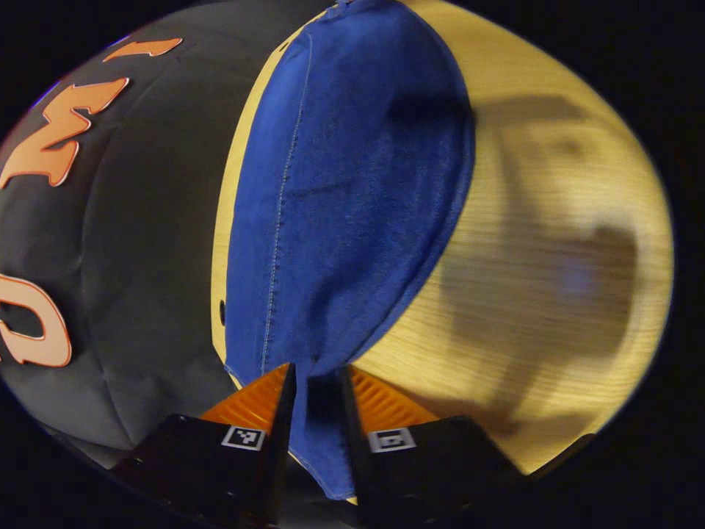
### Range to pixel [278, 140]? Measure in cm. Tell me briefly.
Looks like 21.2 cm.

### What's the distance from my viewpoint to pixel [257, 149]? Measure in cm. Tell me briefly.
The camera is 26.0 cm from pixel [257, 149].

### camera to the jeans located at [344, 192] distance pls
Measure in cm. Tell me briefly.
The camera is 14.3 cm from the jeans located at [344, 192].

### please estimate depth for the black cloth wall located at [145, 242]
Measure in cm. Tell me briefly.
Maybe 35.4 cm.

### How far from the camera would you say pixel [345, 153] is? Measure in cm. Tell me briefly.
Close to 14.2 cm.

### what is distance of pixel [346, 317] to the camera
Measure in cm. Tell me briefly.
Close to 13.9 cm.

